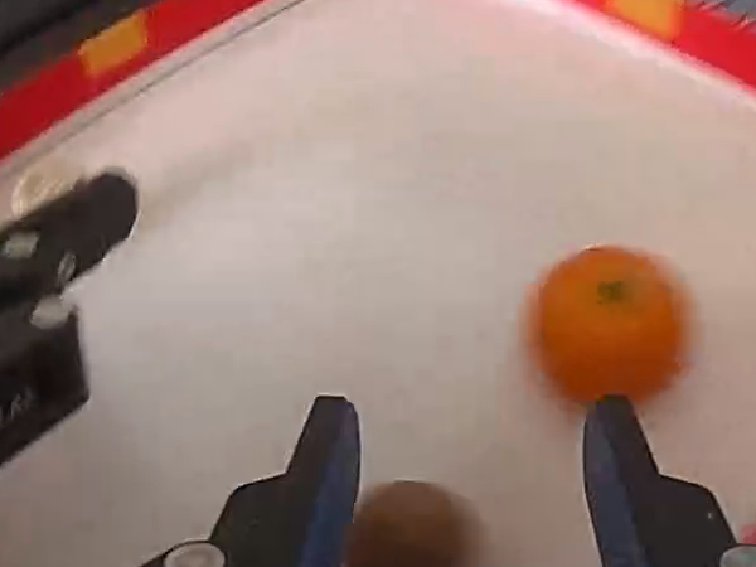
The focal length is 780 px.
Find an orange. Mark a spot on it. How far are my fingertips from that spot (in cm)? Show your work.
Where the fingertips would meet: pixel (471, 439), depth ~ 12.9 cm
Orange: pixel (604, 324), depth ~ 14.7 cm
Forward = object depth - fingertip depth = 14.7 - 12.9 = 1.8 cm
Right of the fingertips ~ 2.6 cm
Down from the fingertips ~ -1.7 cm
Straight-line distance = sqrt(forward**2 + right**2 + down**2) = sqrt(1.8**2 + 2.6**2 + (-1.7)**2) = 3.6 cm
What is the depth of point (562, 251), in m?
0.20
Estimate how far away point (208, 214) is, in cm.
22.4
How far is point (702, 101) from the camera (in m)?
0.23
